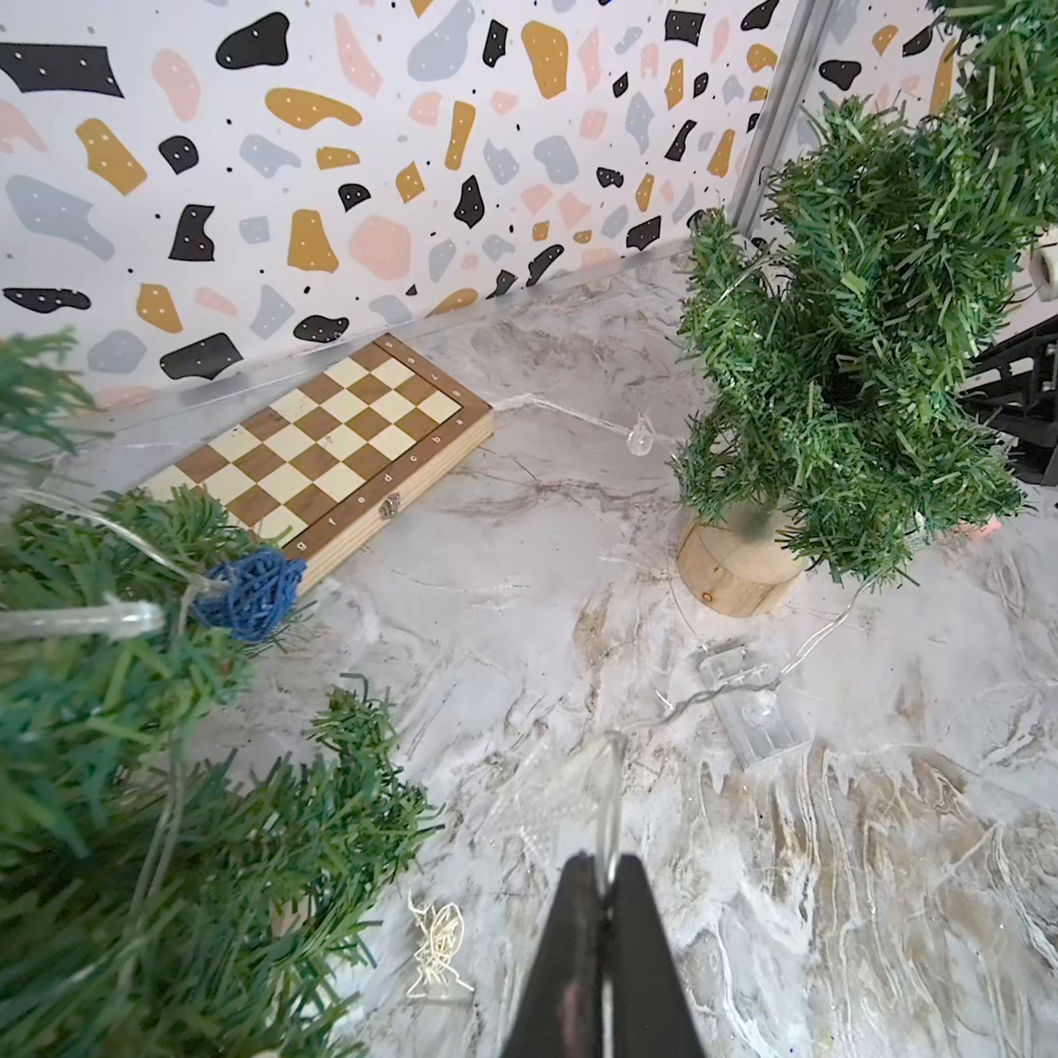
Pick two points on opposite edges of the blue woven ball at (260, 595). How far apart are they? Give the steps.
Actual size ≈ 2.8 cm
Endpoints: (211, 571), (291, 610)
Size in pixels = sqrt((291 - 211)^2 + (610 - 571)^2) = 89 px
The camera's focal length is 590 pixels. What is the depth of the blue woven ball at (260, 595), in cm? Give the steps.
Depth = focal length * actual size / size in pixels = 590 * 2.8 / 89 = 18.6 cm
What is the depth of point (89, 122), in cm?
36.2
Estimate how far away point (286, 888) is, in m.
0.199
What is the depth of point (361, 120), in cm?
45.3
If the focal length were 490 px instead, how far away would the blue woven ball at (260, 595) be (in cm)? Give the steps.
Depth = focal length * actual size / size in pixels = 490 * 2.8 / 89 = 15.4 cm
